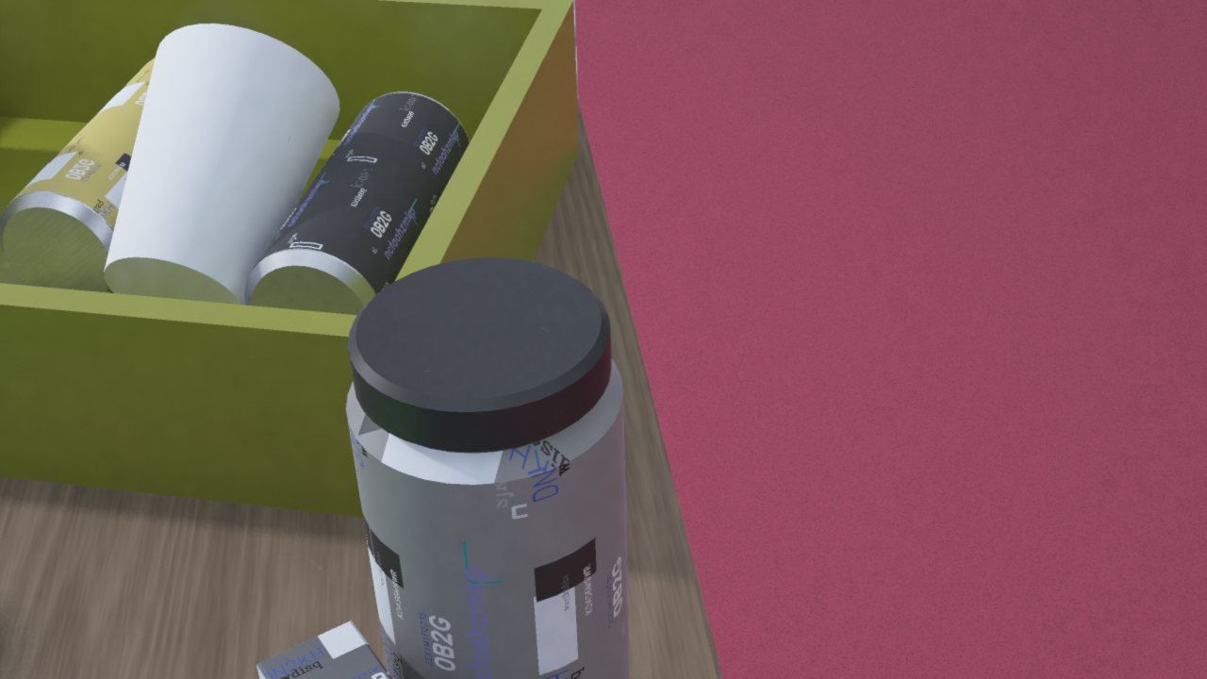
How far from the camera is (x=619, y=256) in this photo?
195.1cm

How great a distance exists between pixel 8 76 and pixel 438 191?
0.860 feet

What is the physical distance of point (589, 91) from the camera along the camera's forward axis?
2337 millimetres

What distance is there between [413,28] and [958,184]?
4.969ft

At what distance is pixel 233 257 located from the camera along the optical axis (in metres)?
0.549

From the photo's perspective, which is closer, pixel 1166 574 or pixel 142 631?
pixel 142 631

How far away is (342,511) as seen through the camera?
50.7 cm

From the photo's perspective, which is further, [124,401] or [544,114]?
[544,114]

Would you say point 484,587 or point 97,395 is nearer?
point 484,587

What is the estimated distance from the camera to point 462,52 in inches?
26.73

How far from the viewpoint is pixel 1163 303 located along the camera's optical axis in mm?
1834

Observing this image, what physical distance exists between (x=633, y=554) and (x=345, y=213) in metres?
0.172

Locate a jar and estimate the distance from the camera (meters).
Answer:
(492,473), 0.330 meters

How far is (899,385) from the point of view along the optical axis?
171.6 centimetres

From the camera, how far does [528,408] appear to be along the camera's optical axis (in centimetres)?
32.4

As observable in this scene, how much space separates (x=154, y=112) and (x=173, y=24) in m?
0.149

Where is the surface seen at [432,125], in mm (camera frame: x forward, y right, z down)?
(626, -71, -88)

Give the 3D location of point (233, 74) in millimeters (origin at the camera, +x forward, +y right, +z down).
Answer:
(563, -138, -98)
